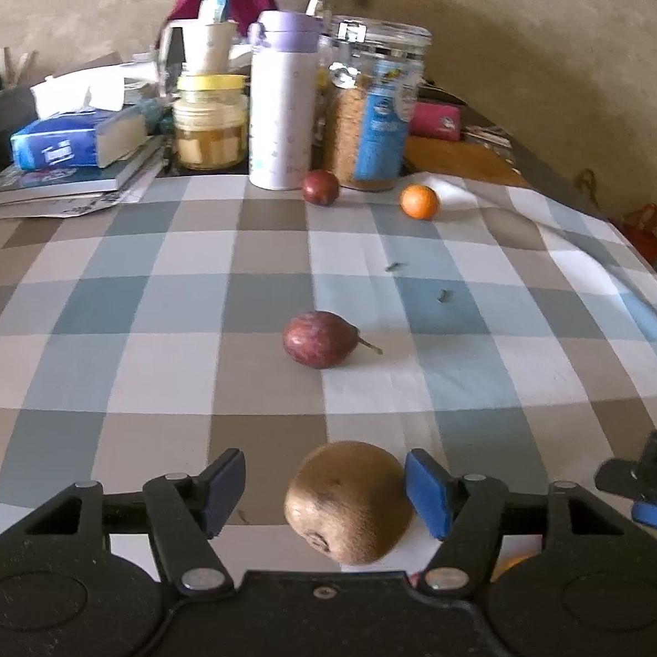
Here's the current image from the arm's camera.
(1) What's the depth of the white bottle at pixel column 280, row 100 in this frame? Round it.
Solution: 13 inches from the camera.
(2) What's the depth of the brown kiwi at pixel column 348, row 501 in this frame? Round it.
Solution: 6 inches from the camera.
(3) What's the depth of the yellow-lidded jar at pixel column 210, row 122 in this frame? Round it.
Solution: 15 inches from the camera.
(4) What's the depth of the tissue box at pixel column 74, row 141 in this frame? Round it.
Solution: 14 inches from the camera.
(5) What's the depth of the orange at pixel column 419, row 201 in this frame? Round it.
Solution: 15 inches from the camera.
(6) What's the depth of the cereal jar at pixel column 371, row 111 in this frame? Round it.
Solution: 13 inches from the camera.
